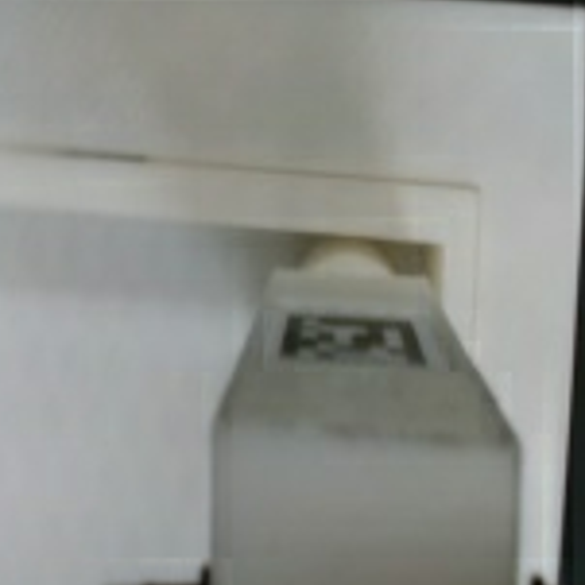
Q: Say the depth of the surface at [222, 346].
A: 15.5 centimetres
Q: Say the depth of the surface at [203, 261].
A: 15.3 centimetres
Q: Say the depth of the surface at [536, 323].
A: 12.2 centimetres
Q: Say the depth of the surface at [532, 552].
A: 12.6 centimetres
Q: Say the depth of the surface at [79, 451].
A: 16.0 centimetres
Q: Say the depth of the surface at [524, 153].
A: 12.0 centimetres
